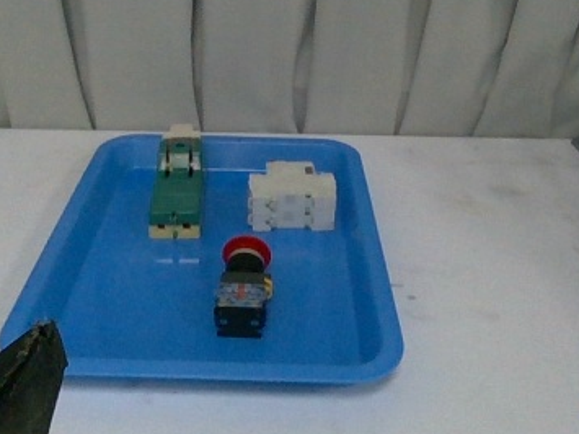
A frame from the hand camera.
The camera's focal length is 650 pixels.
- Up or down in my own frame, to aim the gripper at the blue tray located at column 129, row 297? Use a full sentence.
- In the gripper frame, pointing straight at the blue tray located at column 129, row 297 requires the gripper to move down.
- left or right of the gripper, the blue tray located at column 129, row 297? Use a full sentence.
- To bring the tool in line with the blue tray located at column 129, row 297, nudge it left.
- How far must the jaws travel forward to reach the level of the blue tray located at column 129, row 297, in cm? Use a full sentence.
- The approach depth from the fingertips to the blue tray located at column 129, row 297 is about 32.2 centimeters.
